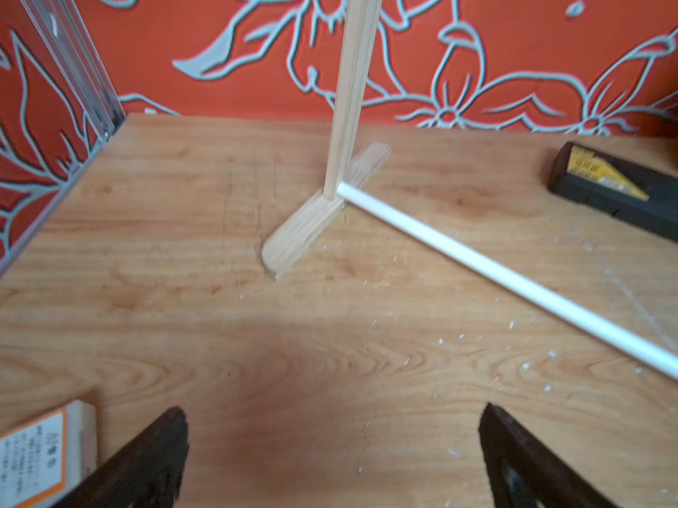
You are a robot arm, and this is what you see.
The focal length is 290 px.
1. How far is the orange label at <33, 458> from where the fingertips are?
18.3 centimeters
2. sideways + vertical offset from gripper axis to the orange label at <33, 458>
left by 16.2 centimeters, down by 7.8 centimeters
